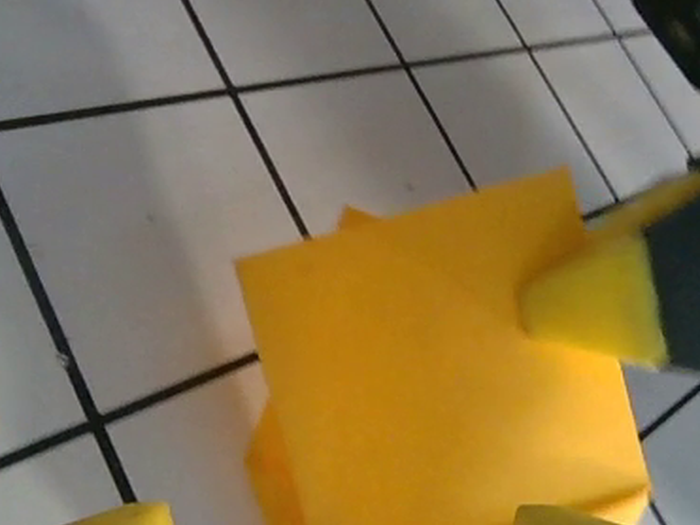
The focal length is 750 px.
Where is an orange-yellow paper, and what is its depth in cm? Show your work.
Pixel: (419, 420)
Edges: (265, 508), (632, 418)
Size in pixels = √((632 − 265)² + (508 − 418)²) = 378 px
True size ≈ 11.0 cm
Distance from the camera = focal length × true size ÷ size in pixels = 750 × 11.0 ÷ 378 = 21.8 cm
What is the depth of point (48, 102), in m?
0.250
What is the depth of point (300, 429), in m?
0.201
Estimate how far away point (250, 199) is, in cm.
27.6
